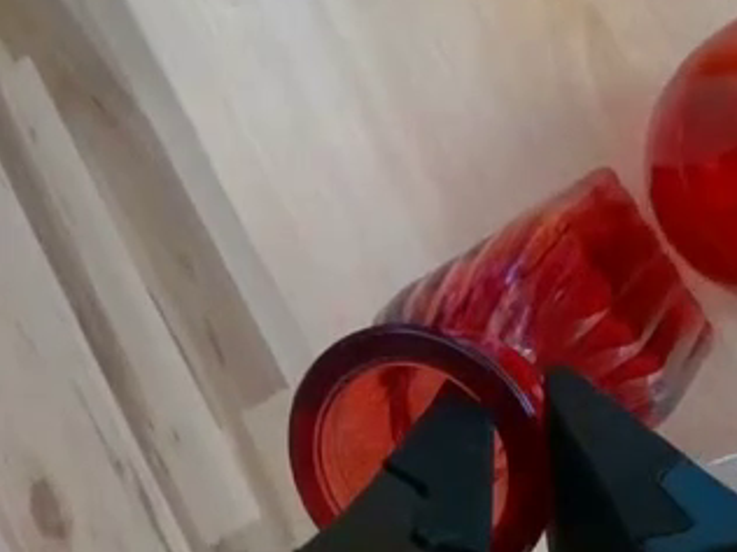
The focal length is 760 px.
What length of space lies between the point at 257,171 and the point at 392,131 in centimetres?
4.3

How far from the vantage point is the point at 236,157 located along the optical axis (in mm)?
233

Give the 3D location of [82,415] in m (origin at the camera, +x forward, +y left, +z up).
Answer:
(0.415, 0.150, -0.074)

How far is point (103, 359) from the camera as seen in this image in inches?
16.24

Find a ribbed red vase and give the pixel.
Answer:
(556, 329)

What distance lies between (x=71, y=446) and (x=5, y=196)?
141 mm

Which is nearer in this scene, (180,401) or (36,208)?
(180,401)

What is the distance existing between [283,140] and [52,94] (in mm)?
253

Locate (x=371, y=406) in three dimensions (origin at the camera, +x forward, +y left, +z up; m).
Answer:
(0.112, -0.001, -0.019)

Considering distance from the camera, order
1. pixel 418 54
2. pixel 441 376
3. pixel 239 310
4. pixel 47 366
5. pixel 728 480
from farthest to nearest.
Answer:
pixel 47 366 > pixel 239 310 > pixel 418 54 > pixel 728 480 > pixel 441 376

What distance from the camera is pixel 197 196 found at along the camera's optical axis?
400 mm

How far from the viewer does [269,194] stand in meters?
0.229

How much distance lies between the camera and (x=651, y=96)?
197mm

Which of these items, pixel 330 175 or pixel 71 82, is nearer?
pixel 330 175

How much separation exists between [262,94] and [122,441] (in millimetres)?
246

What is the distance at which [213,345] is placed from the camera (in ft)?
1.295

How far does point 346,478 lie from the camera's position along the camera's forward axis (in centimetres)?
11.4

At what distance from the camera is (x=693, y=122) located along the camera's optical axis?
14.4 centimetres
